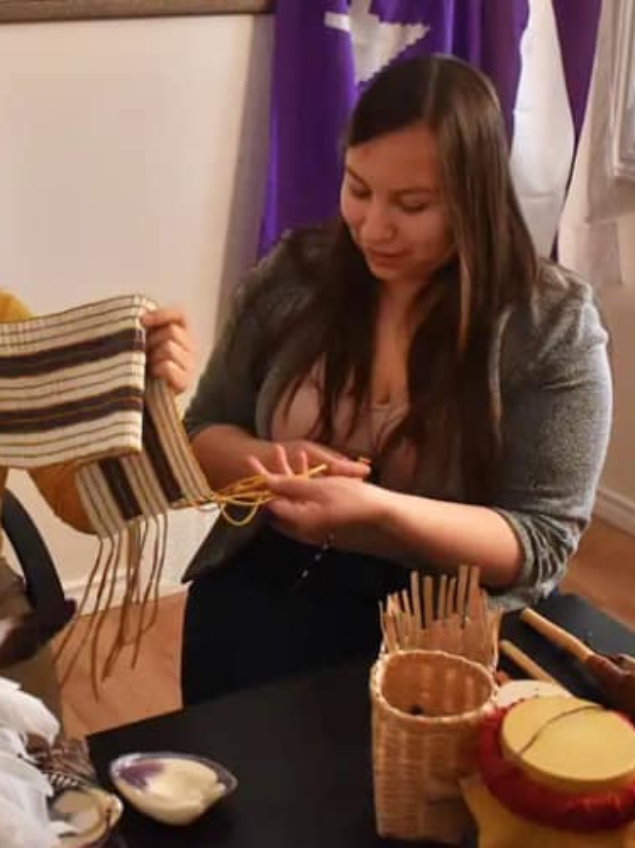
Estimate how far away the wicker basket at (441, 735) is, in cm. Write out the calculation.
Endpoints: (436, 650), (419, 841)
Real span ~ 14.9 cm
Apparent span = sqrt((436 - 419)**2 + (841 - 650)**2) = 192 px
Focal length ~ 1350 px
Distance from the camera = focal length * real span / apparent span = 1350 * 14.9 / 192 = 104.8 cm
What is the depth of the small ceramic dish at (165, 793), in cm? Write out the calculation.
Endpoints: (111, 782), (237, 782)
Real span ~ 10.1 cm
Apparent span = 237 - 111 = 126 px
Distance from the camera = focal length * real span / apparent span = 1350 * 10.1 / 126 = 108.2 cm
